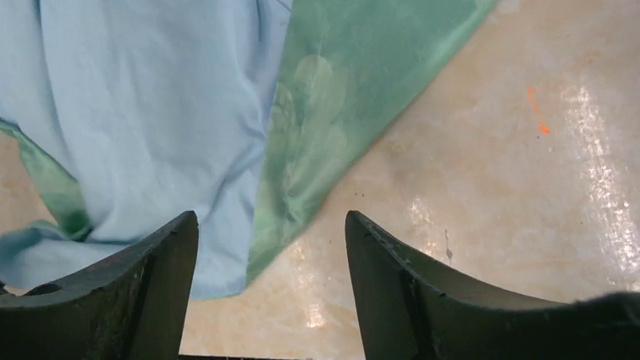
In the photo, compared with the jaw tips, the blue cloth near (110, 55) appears higher.
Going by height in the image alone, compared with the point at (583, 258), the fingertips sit higher.
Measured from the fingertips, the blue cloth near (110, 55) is 28.4 centimetres away.
